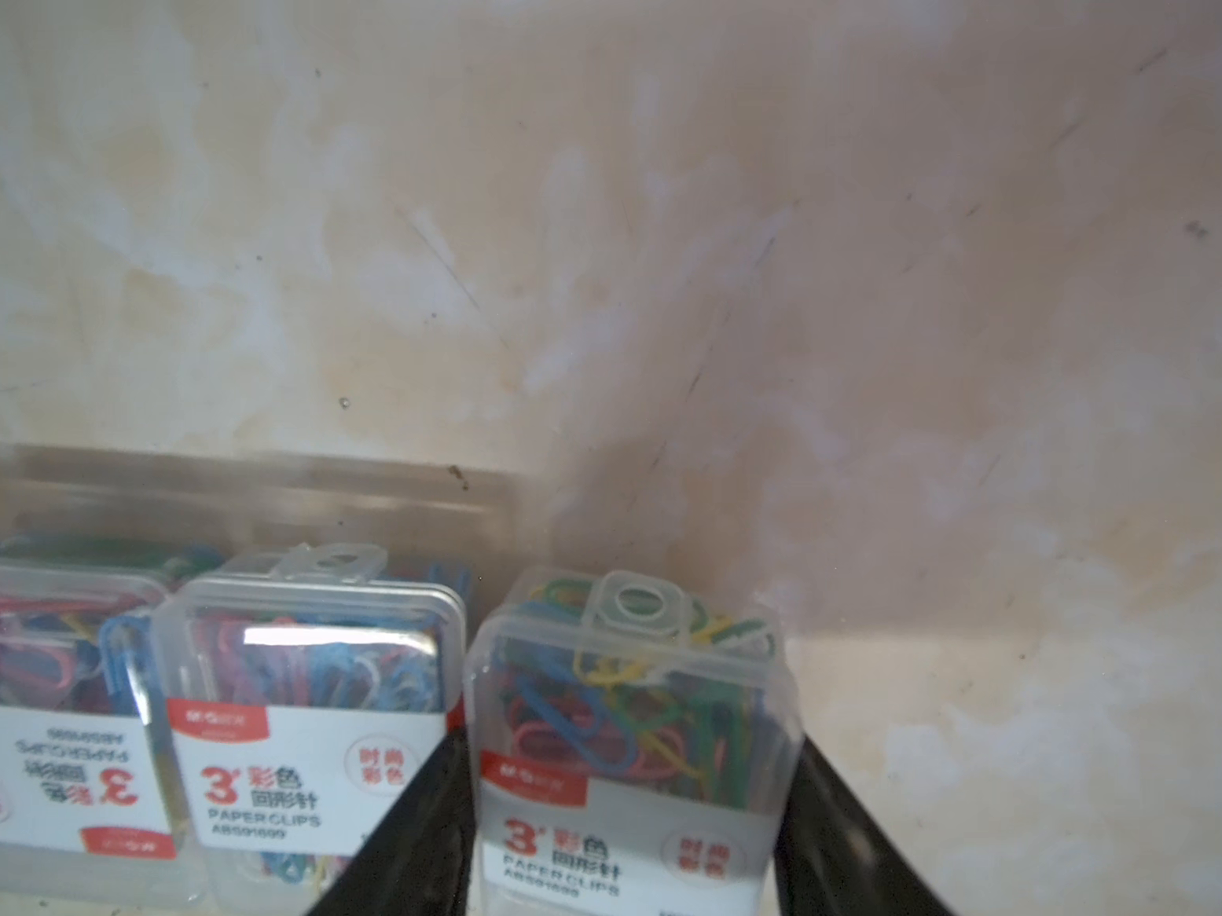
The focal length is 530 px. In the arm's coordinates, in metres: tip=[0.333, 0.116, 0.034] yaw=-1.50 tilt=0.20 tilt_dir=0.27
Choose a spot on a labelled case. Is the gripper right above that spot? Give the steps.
Labelled case: at (629, 695)
Where the gripper would land: (622, 756)
Gap right in the image ≈ 0.001 m
Gap up in the image ≈ 0.021 m
Image right, in the arm's axes = (cos(yaw), sin(yaw)) = (cos(-1.50), sin(-1.50)) = (0.071, -0.997)
Image up, in the arm's axes = (-sin(yaw), cos(yaw)) = (0.997, 0.071)
Move = gap right * image right + gap up * image up = 0.001 * (0.071, -0.997) + 0.021 * (0.997, 0.071) = (0.021, 0.000) m
New position = tip + move = (0.333, 0.116) + (0.021, 0.000) = (0.354, 0.116) m
Length of the move = sqrt(0.021^2 + 0.000^2) = 0.021 m
Lined up (within 0.02 m)? 0.021 >= 0.02, so no
